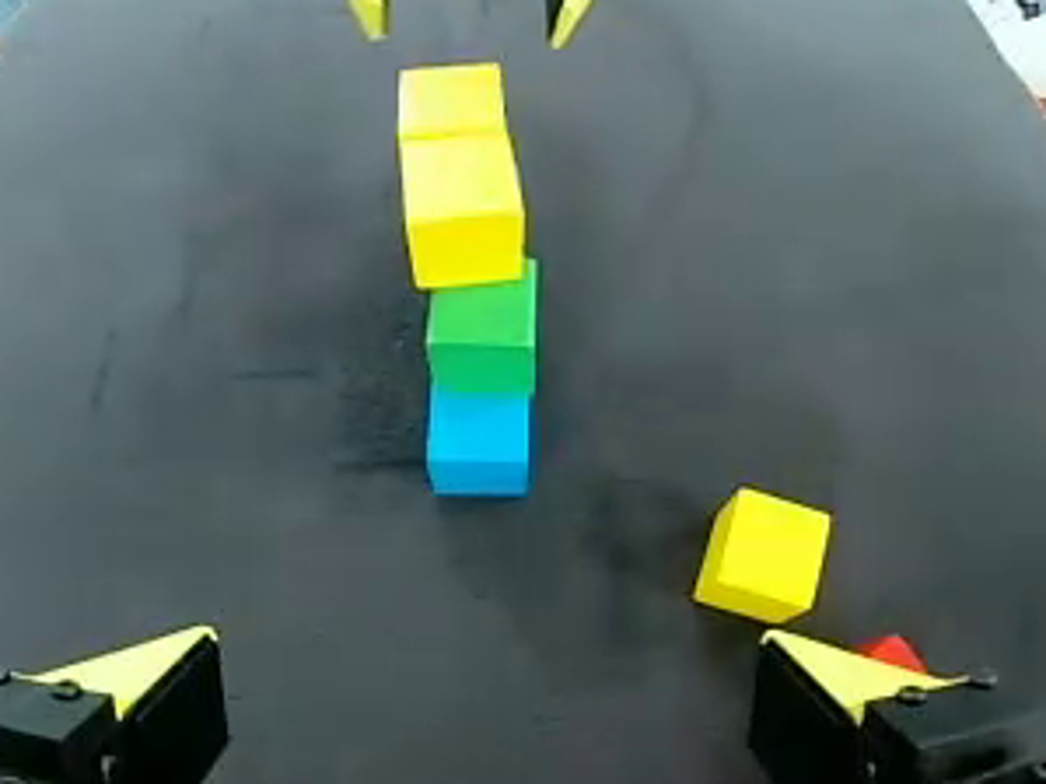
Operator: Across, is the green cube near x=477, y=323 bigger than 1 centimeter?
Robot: yes
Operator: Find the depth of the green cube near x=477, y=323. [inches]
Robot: 8 inches or so.
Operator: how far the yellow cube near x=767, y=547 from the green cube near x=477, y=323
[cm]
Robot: About 11 centimeters, straight-line.
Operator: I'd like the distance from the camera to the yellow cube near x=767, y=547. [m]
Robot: The depth is 0.20 meters.
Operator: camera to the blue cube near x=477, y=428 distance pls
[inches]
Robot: Its depth is about 9 inches.
